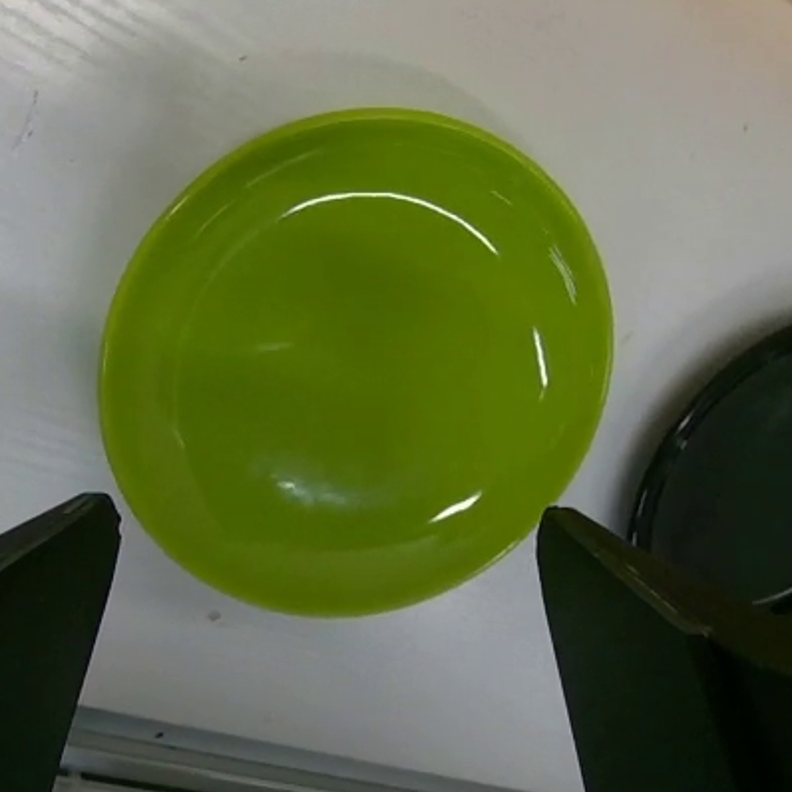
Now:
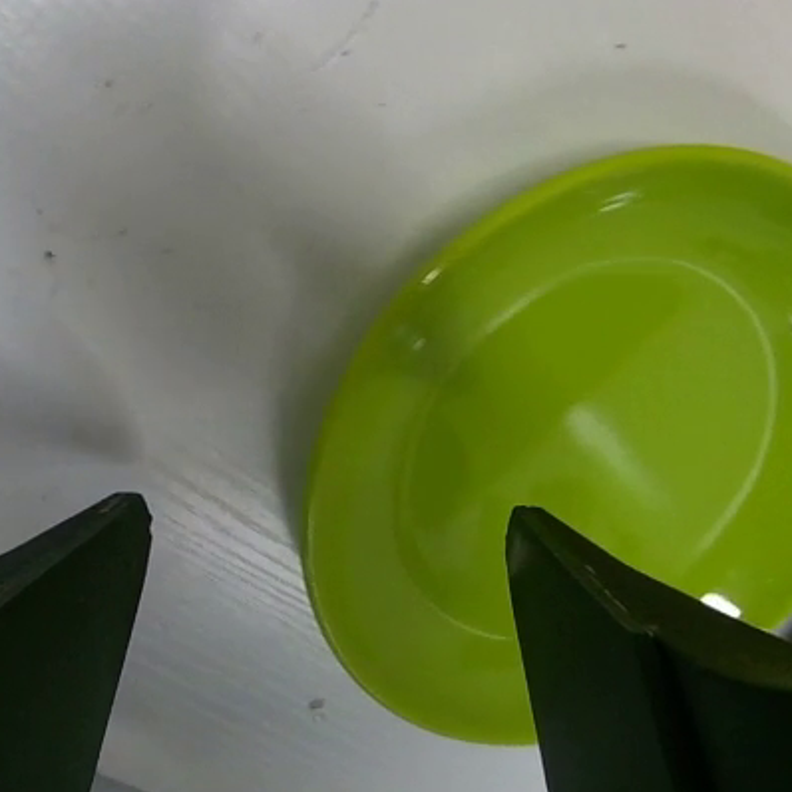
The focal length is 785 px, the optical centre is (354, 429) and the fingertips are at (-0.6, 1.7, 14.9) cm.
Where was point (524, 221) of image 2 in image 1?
[187, 214]
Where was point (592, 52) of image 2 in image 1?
[224, 69]
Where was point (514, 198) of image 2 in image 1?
[181, 196]
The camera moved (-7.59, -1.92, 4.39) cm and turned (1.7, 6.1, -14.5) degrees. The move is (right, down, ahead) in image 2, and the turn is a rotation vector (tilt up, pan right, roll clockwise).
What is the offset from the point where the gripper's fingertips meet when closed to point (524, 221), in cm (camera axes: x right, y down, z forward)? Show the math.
Match in image 1: (187, 214)
Lens distortion: small
Corrected for the turn = (187, 214) rotated by (-1.7, -6.1, 14.5) degrees = (158, 188)
Disparity in x = 158 - 524 = -366 px
Pixels from centre = 158 - 354 = -196 px
Depth = (focal length · move right - pixels from centre · move ahead) / disparity = (785 · (-7.59) - (-196) · 4.39) / (-366) = (-5958.15 - (-860.44)) / (-366) = -5097.71 / (-366) = 13.9 cm
Right of the camera = (x - centre x) · depth / focal length = (524 - 354) · 13.9 / 785 = 3.0 cm
Down from the camera = (y - centre y) · depth / focal length = (221 - 429) · 13.9 / 785 = -3.7 cm
Offset = (right, down, depth) - fingertips = (3.0, -3.7, 13.9) - (-0.6, 1.7, 14.9) = (3.6, -5.4, -1.0) cm
Between the fingers? no
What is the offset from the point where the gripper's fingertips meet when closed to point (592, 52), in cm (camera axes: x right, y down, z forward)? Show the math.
Match in image 1: (224, 69)
Lens distortion: small
Corrected for the turn = (224, 69) rotated by (-1.7, -6.1, 14.5) degrees = (232, 59)
Disparity in x = 232 - 592 = -360 px
Pixels from centre = 232 - 354 = -122 px
Depth = (focal length · move right - pixels from centre · move ahead) / disparity = (785 · (-7.59) - (-122) · 4.39) / (-360) = (-5958.15 - (-535.58)) / (-360) = -5422.57 / (-360) = 15.1 cm
Right of the camera = (x - centre x) · depth / focal length = (592 - 354) · 15.1 / 785 = 4.6 cm
Down from the camera = (y - centre y) · depth / focal length = (52 - 429) · 15.1 / 785 = -7.3 cm
Offset = (right, down, depth) - fingertips = (4.6, -7.3, 15.1) - (-0.6, 1.7, 14.9) = (5.2, -9.0, 0.2) cm
Between the fingers? no
